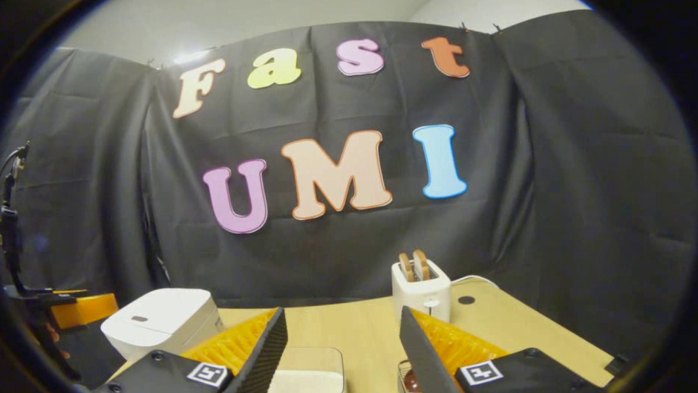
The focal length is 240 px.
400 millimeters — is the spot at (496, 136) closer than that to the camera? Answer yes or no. No
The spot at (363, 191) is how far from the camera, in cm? Its depth is about 83.6 centimeters.
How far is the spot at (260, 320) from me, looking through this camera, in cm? Estimated at 11.4 centimeters.
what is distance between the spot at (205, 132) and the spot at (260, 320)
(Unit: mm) I get 945 millimeters.
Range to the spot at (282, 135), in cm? 82.6 centimeters.
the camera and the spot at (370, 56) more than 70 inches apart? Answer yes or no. No
